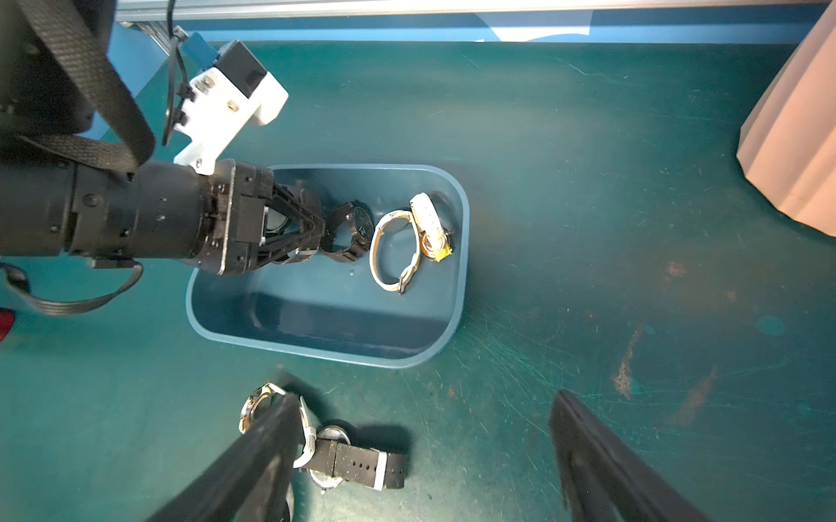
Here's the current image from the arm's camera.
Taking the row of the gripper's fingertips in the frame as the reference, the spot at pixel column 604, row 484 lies below it.
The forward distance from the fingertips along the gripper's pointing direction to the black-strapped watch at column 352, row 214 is 0.215 m.
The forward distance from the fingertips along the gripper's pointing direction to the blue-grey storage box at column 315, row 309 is 0.182 m.
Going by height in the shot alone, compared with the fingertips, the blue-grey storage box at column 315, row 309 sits higher.
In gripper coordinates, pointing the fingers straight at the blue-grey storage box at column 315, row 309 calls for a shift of 0.106 m to the left and 0.095 m down.
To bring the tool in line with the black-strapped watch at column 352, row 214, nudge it left.
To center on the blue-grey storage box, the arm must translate left.
